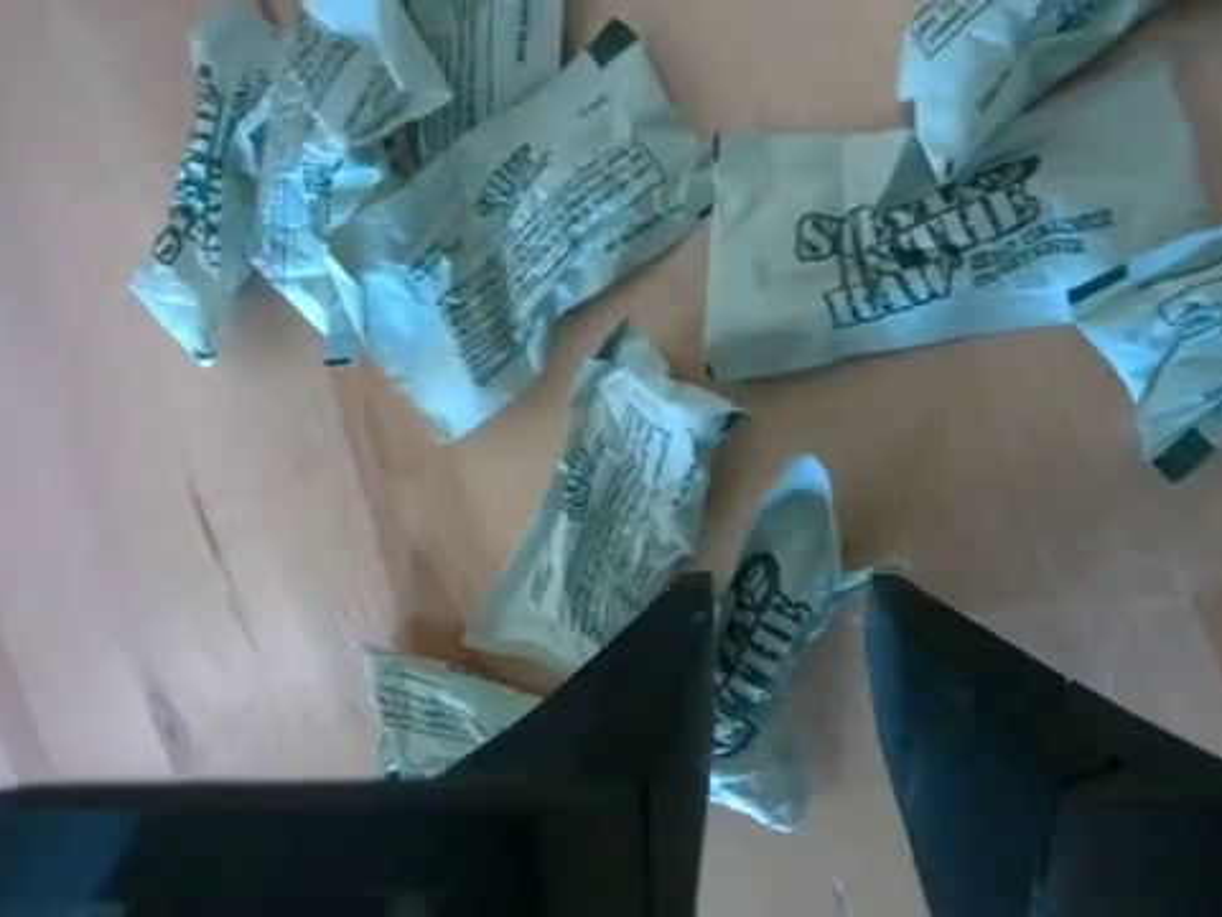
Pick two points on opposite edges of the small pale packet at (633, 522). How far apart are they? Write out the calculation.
Physical size ~ 2.2 cm
Edge pixels: (552, 486), (694, 549)
Size in pixels = sqrt((694 - 552)**2 + (549 - 486)**2) = 155 px
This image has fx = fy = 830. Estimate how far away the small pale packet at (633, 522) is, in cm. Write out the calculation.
Distance = focal length * physical size / size in pixels = 830 * 2.2 / 155 = 11.8 cm
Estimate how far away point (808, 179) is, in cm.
10.6
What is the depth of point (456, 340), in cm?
11.5
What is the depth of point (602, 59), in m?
0.113
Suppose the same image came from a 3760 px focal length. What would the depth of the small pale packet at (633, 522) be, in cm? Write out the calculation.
Distance = focal length * physical size / size in pixels = 3760 * 2.2 / 155 = 53.4 cm
